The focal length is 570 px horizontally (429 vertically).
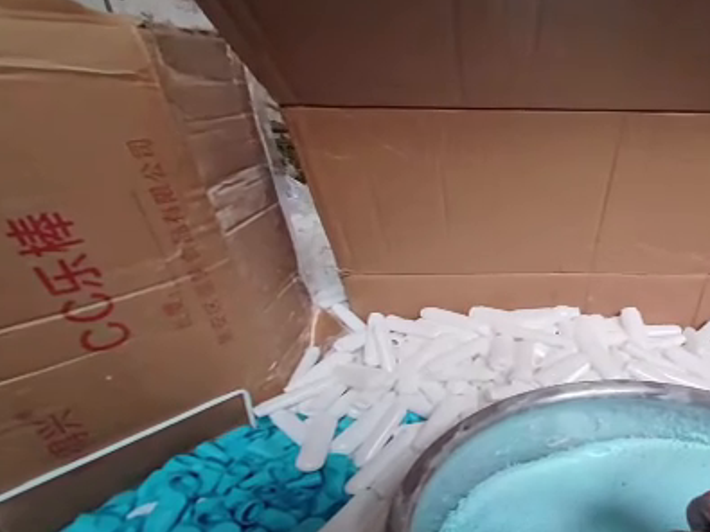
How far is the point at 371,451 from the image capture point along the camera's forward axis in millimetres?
535

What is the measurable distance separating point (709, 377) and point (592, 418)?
0.475 feet

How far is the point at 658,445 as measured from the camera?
1.504 feet

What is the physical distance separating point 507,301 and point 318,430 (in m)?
0.284

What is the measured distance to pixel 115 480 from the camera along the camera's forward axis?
0.547 m

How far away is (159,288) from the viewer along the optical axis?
51.0 cm

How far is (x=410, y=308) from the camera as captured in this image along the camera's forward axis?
2.275 ft

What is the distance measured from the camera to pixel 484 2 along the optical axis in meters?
0.362

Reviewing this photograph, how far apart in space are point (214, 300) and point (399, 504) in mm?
281

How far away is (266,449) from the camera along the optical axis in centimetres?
56.1

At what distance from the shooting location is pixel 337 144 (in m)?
0.533

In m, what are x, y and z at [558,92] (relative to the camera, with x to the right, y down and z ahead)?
(0.159, -0.183, 0.439)

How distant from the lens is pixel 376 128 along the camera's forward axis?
1.681 ft

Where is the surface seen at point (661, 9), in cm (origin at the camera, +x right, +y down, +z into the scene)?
(19.3, -21.9, 34.1)

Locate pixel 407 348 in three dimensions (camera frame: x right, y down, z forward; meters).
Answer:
(0.058, 0.123, 0.631)
